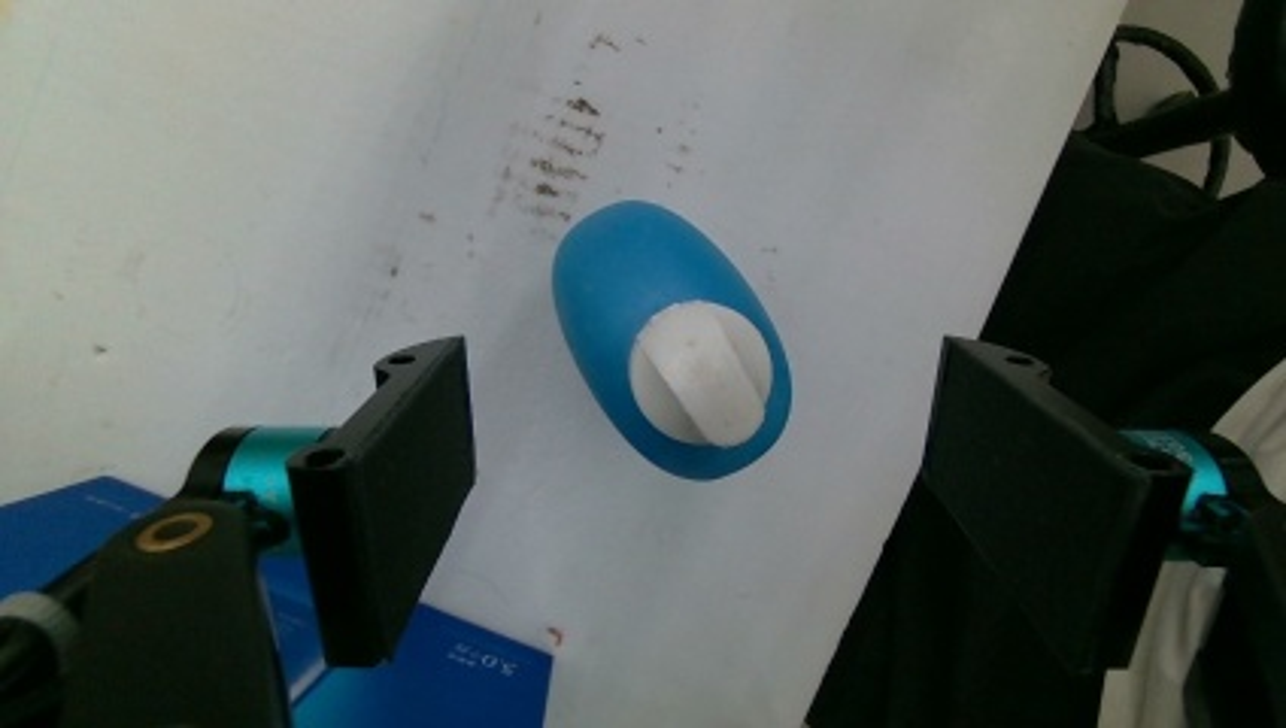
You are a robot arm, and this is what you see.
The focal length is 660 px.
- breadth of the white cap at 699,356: 0.032 m
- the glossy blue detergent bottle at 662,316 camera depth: 0.155 m
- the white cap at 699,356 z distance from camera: 0.145 m
